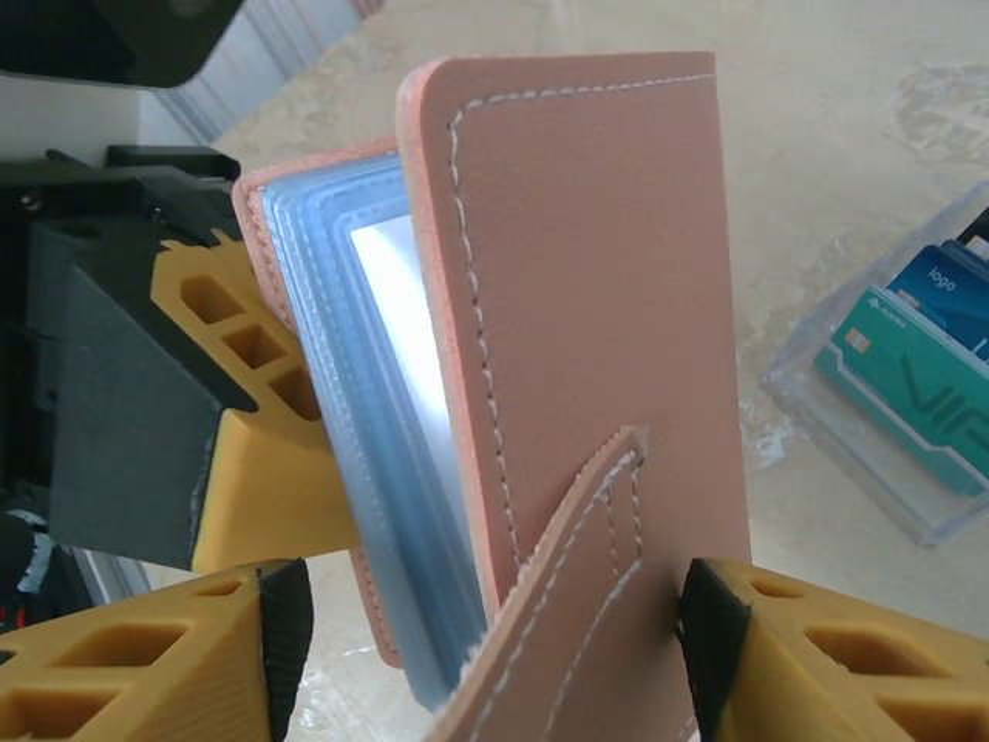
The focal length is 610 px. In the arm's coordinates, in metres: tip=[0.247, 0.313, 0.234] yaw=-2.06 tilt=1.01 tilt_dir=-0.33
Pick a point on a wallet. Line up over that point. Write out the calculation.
Wallet: at (561, 178)
Spot straight below the gripper: (495, 586)
Gap right in the picture ~ 0.020 m
Gap up in the picture ~ 0.038 m
Picture right, in the arm's axes = (cos(yaw), sin(yaw)) = (cos(-2.06), sin(-2.06)) = (-0.470, -0.883)
Picture up, in the arm's axes = (-sin(yaw), cos(yaw)) = (0.883, -0.470)
Move = gap right * picture right + gap up * picture up = 0.020 * (-0.470, -0.883) + 0.038 * (0.883, -0.470) = (0.024, -0.036) m
Goal = tip + move = (0.247, 0.313) + (0.024, -0.036) = (0.271, 0.277) m
Length of the move = sqrt(0.024**2 + (-0.036)**2) = 0.043 m
Lined up already (within 0.02 m)? 0.043 >= 0.02, so no
